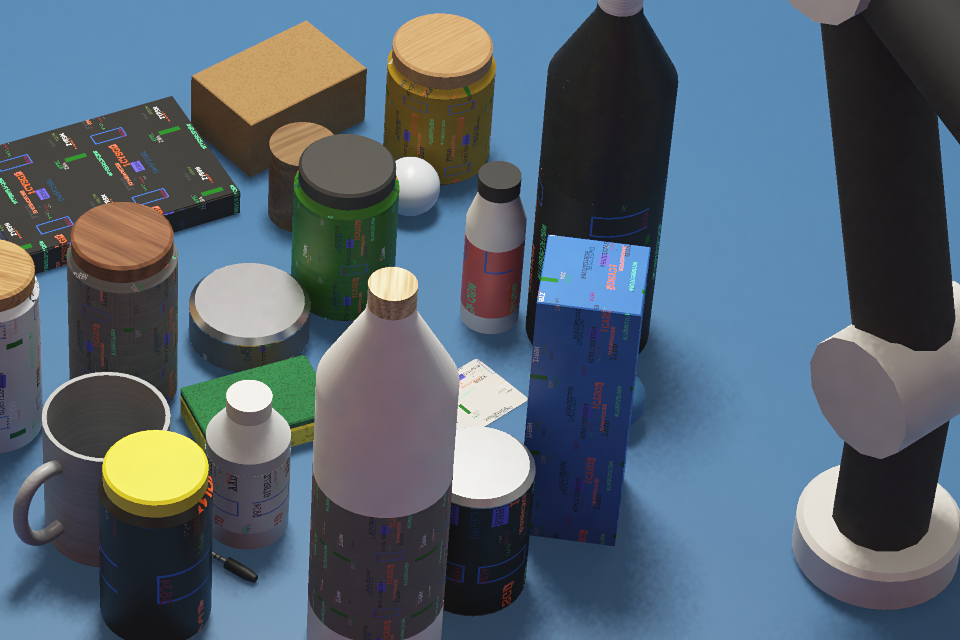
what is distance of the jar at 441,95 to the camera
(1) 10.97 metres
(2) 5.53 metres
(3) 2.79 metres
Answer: (3) 2.79 metres
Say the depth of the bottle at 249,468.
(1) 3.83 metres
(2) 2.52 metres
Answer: (2) 2.52 metres
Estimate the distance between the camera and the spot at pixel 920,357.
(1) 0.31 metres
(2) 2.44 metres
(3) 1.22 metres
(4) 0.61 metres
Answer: (2) 2.44 metres
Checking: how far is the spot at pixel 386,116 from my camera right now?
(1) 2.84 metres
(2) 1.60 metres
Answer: (1) 2.84 metres
